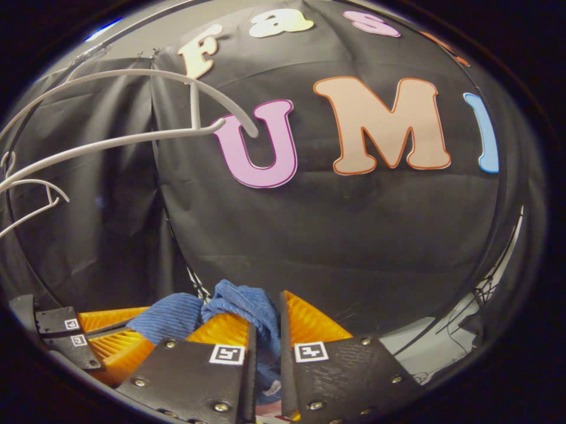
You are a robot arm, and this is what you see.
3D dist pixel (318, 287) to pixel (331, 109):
57.7 cm
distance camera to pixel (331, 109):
38.3 cm
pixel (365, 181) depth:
42.6 cm
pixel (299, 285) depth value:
56.4 cm
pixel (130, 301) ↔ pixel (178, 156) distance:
65.8 cm
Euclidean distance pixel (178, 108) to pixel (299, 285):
85.0 cm
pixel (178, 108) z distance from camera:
53.0 cm
